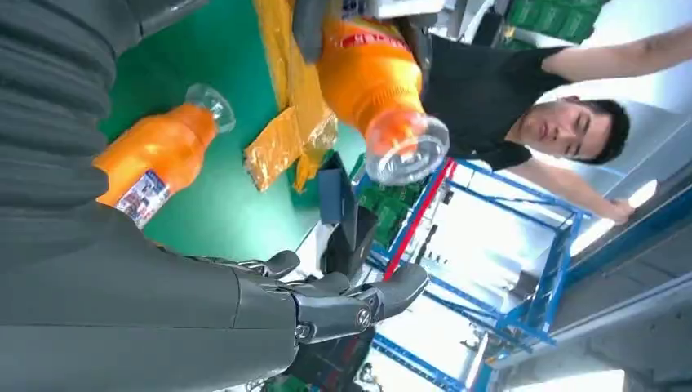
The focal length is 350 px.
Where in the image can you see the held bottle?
(374, 81)

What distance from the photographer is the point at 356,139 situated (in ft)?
3.19

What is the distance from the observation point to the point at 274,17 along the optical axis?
47.5cm

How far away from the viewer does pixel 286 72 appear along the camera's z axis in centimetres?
55.9

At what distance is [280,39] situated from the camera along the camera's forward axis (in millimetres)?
507
